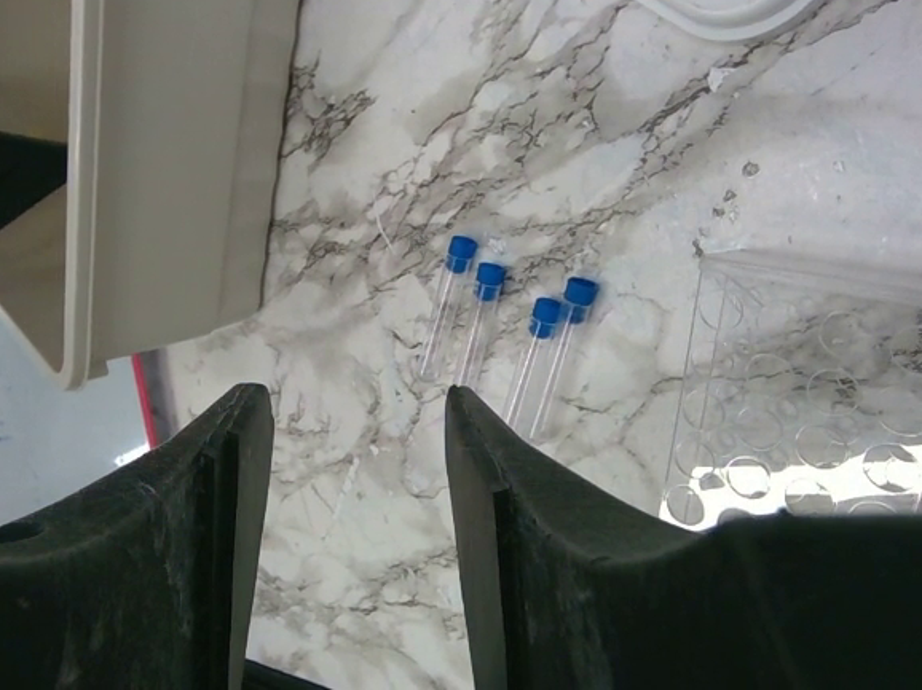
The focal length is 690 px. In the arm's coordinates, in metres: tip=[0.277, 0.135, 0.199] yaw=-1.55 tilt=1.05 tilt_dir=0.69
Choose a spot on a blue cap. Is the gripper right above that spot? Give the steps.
Blue cap: at (463, 247)
Going straight down, the gripper lands at: (713, 316)
Error right in the picture: about -0.119 m
Error up in the picture: about 0.025 m
Picture right, in the arm's axes = (cos(yaw), sin(yaw)) = (cos(-1.55), sin(-1.55)) = (0.021, -1.000)
Picture up, in the arm's axes = (-sin(yaw), cos(yaw)) = (1.000, 0.021)
Move = error right * picture right + error up * picture up = -0.119 * (0.021, -1.000) + 0.025 * (1.000, 0.021) = (0.023, 0.120) m
Goal = tip + move = (0.277, 0.135) + (0.023, 0.120) = (0.300, 0.255) m
Length of the move = sqrt(0.023^2 + 0.120^2) = 0.122 m
Lined up (within 0.02 m)? 0.122 >= 0.02, so no
